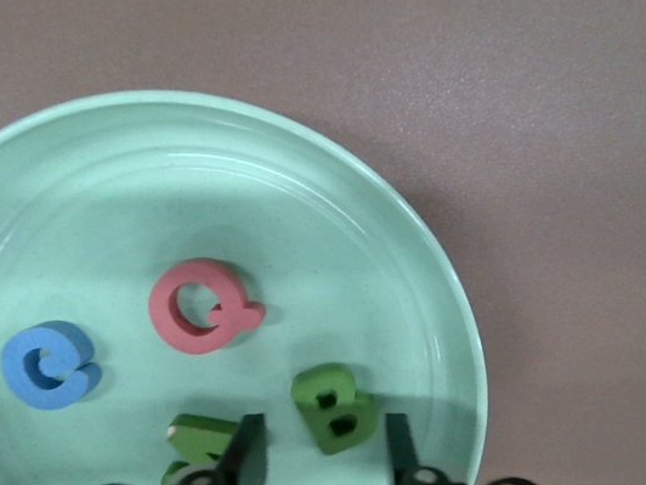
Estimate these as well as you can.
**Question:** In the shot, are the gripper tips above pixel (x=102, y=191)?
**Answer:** no

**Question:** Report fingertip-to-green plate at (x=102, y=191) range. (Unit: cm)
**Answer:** 11.3

